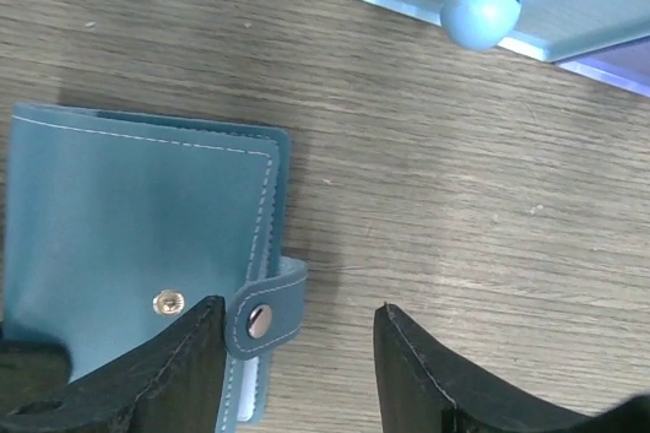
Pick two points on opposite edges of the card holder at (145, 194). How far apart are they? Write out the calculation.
True size ≈ 8.4 cm
Opposite edges: (5, 265), (304, 295)
Size in pixels = sqrt((304 - 5)^2 + (295 - 265)^2) = 301 px
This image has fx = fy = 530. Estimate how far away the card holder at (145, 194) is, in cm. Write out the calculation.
Distance = focal length * true size / size in pixels = 530 * 8.4 / 301 = 14.8 cm
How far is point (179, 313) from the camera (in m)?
0.16
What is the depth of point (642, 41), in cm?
12.7
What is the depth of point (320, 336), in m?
0.19
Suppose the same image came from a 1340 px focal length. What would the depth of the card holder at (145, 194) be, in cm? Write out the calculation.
Distance = focal length * true size / size in pixels = 1340 * 8.4 / 301 = 37.4 cm
